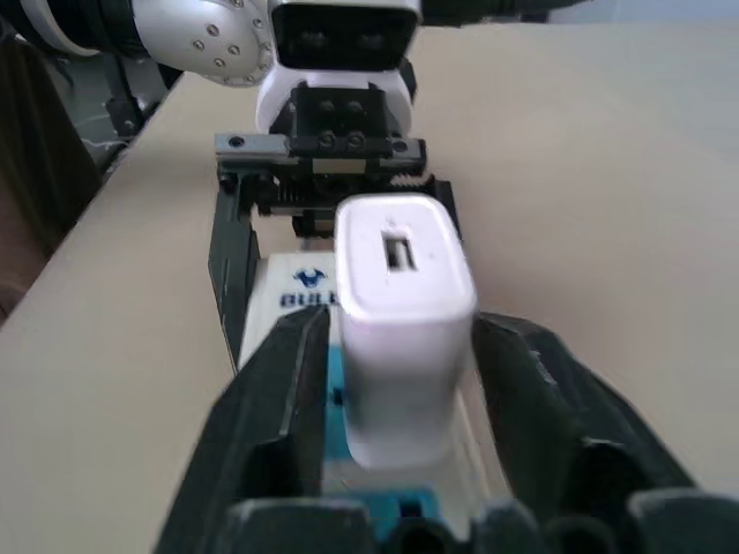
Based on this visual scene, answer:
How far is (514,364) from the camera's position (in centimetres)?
8.0

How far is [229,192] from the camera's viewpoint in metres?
0.161

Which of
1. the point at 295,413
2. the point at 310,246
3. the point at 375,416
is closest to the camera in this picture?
the point at 295,413

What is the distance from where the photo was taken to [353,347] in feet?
0.267

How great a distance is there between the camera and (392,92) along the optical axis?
6.77 inches

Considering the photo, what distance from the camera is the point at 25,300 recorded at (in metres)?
0.200

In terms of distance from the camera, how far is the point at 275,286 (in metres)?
0.141

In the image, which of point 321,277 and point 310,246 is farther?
point 310,246

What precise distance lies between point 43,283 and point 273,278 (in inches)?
5.35

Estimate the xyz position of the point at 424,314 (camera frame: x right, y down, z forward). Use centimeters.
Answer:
(1.0, 0.7, 7.8)

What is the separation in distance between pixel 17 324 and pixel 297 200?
5.05 inches

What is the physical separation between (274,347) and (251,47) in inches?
7.63

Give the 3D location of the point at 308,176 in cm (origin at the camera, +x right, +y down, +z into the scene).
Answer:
(-2.0, -3.6, 16.7)

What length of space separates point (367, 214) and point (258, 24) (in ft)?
0.558

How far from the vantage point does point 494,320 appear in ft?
0.310

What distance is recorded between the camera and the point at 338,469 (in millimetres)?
99

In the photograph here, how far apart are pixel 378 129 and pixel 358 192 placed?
2.5 centimetres

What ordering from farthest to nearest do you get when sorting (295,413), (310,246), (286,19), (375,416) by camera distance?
(310,246), (286,19), (375,416), (295,413)

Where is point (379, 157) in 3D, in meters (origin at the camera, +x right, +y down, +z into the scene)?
(0.006, -0.040, 0.159)

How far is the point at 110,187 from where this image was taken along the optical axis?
0.282 metres

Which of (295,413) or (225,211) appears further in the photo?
(225,211)

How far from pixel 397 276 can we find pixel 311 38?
0.307 ft

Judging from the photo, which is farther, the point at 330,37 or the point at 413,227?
the point at 330,37
